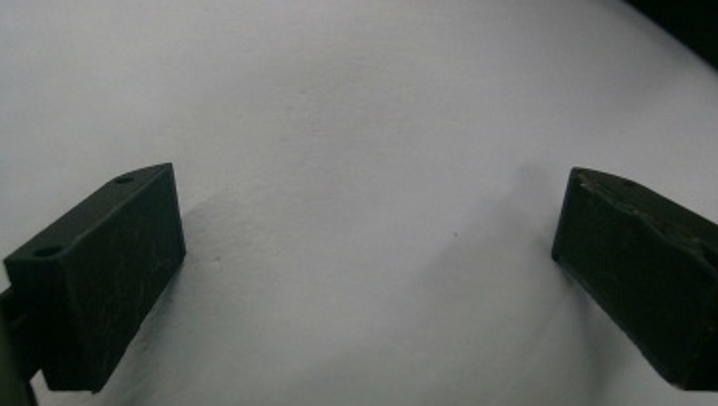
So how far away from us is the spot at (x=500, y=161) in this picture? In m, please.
0.112 metres
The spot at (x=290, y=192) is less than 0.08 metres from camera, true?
No
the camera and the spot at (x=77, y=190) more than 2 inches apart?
Yes
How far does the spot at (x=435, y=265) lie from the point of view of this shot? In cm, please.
9.9 centimetres
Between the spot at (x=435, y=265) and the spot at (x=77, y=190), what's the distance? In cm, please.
9.0 centimetres
